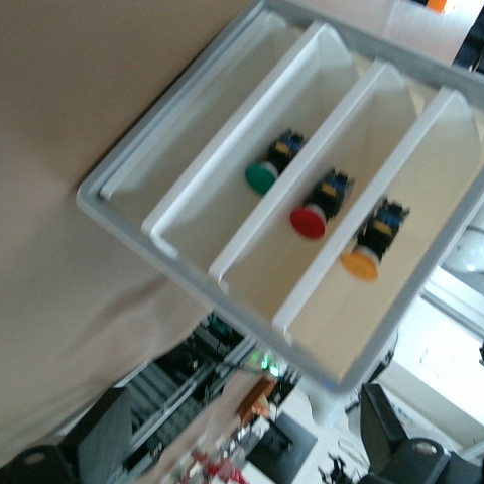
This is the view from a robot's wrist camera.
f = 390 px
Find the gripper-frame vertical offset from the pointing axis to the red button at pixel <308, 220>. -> The up/down move of the end effector in its own frame that lines it up with the red button at pixel <308, 220> is 2.7 in up.
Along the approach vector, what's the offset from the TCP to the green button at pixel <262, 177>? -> The green button at pixel <262, 177> is 9.8 in ahead.
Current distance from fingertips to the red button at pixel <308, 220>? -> Looks like 9.7 in.
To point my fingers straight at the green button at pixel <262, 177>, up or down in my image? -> Camera frame says up.
